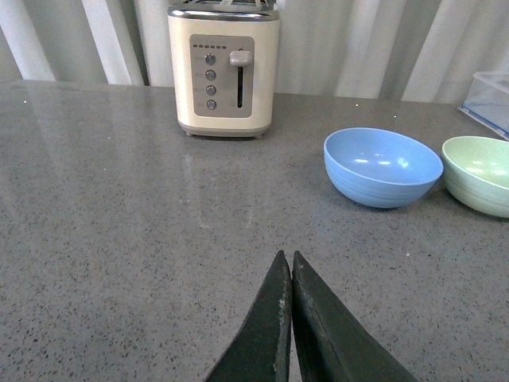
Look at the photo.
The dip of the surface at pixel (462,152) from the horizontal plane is 57 degrees.
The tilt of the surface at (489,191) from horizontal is 71 degrees.
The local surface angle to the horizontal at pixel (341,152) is 65 degrees.
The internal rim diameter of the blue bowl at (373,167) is 12.6 cm.
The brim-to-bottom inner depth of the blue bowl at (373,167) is 4.5 cm.
